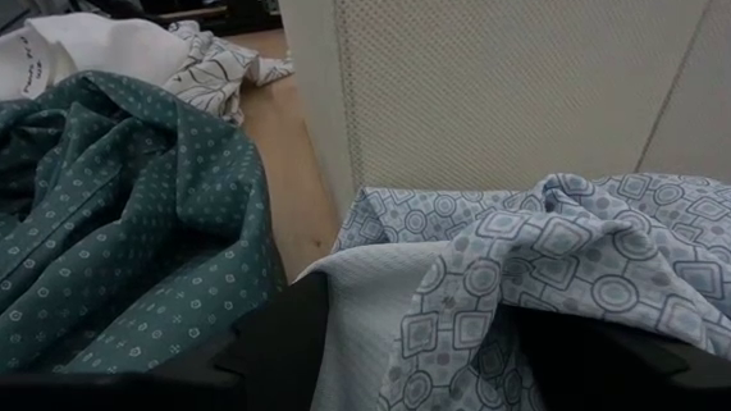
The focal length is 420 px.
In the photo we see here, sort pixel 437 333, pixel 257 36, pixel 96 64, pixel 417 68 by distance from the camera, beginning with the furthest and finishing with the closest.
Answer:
pixel 257 36 > pixel 96 64 > pixel 417 68 > pixel 437 333

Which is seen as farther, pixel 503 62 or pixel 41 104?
pixel 41 104

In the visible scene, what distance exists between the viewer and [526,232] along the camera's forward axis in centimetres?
7.0

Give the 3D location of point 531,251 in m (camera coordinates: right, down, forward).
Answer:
(0.030, 0.008, 0.072)

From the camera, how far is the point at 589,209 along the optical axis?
8.2cm

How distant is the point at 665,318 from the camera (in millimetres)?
64

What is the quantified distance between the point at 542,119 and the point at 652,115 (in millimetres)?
58

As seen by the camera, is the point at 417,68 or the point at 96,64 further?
the point at 96,64

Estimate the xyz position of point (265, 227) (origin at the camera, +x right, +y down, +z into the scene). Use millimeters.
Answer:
(-44, 10, 183)

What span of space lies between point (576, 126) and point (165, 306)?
0.195m

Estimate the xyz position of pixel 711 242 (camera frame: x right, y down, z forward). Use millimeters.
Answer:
(82, 9, 93)

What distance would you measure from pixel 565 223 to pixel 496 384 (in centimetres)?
4.0

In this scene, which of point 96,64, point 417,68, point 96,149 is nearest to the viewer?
point 417,68

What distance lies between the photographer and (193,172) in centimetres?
24.2

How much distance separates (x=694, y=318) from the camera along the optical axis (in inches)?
2.48

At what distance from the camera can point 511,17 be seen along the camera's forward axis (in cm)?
15.3

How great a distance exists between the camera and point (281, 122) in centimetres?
41.7

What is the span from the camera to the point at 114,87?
260mm

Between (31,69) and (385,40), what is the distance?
1.495ft

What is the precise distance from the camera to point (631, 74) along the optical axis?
17.6 centimetres

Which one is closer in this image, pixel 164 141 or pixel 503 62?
pixel 503 62

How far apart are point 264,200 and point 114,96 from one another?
0.462 ft

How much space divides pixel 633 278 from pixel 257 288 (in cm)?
13.5
